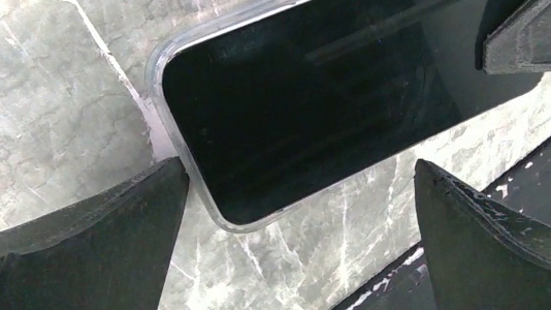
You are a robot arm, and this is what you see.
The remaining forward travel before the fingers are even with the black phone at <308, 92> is 2.1 centimeters.
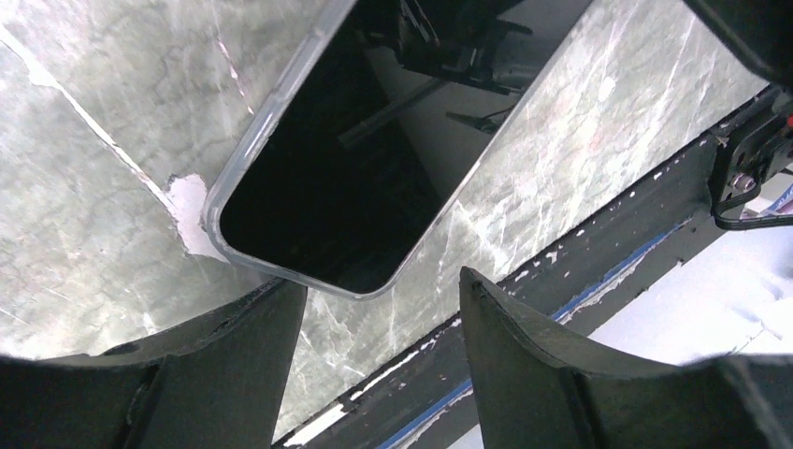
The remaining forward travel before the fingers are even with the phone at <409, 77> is 3.5 centimeters.
